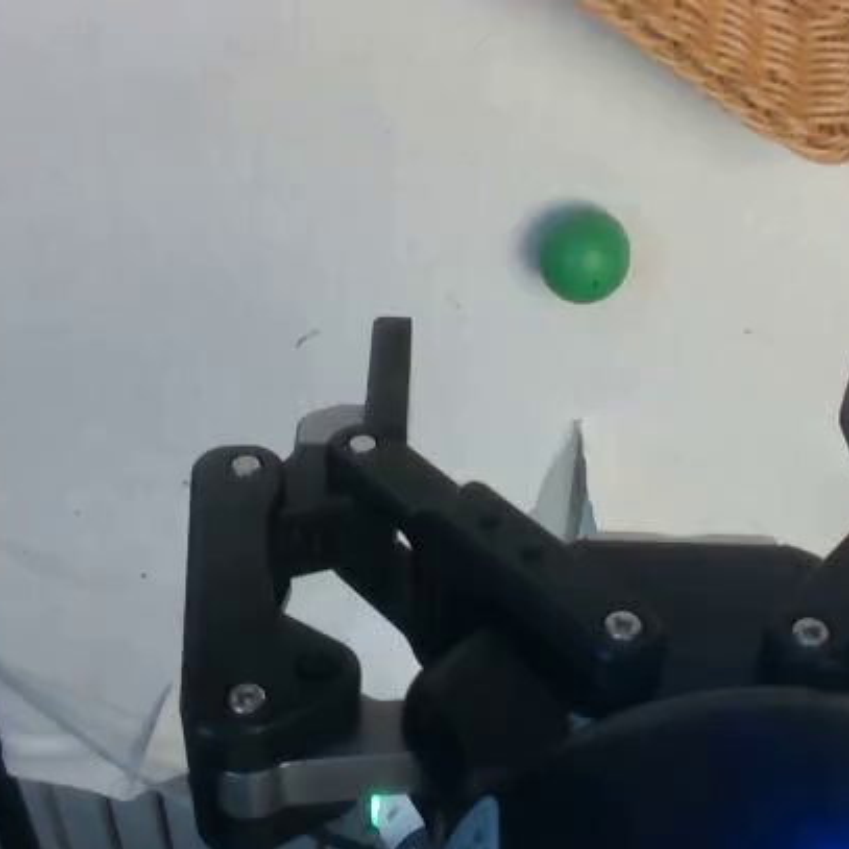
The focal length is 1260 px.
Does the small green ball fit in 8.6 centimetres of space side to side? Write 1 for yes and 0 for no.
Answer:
1
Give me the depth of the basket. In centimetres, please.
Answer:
51
